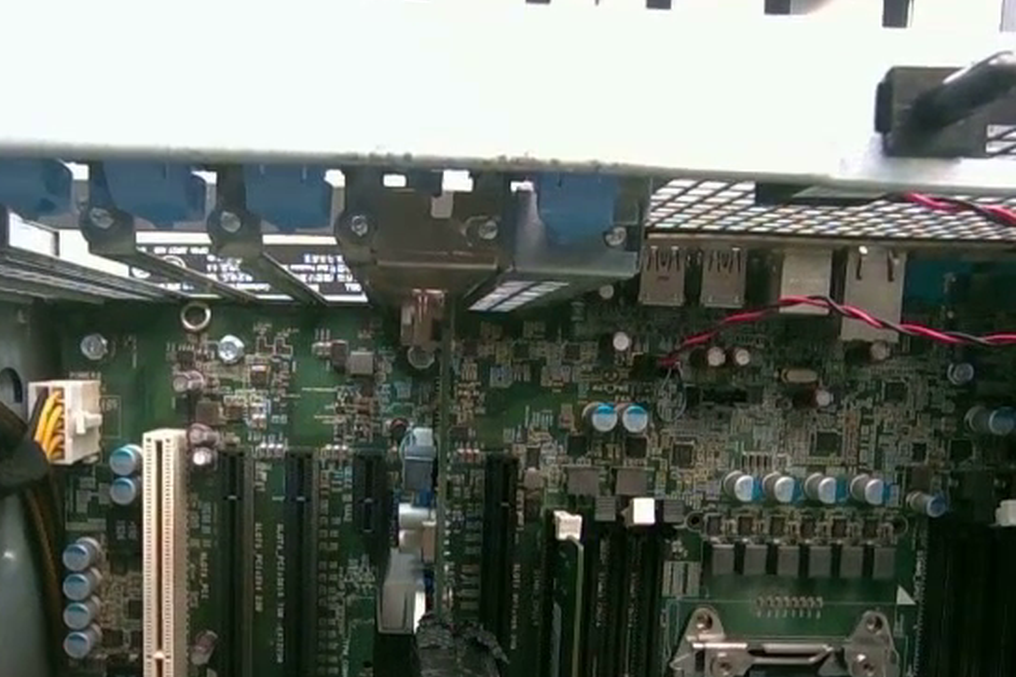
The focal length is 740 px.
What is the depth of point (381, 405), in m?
0.23
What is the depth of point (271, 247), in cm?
12.1
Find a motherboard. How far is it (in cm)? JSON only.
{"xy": [653, 521], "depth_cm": 21.4}
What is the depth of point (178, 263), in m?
0.14
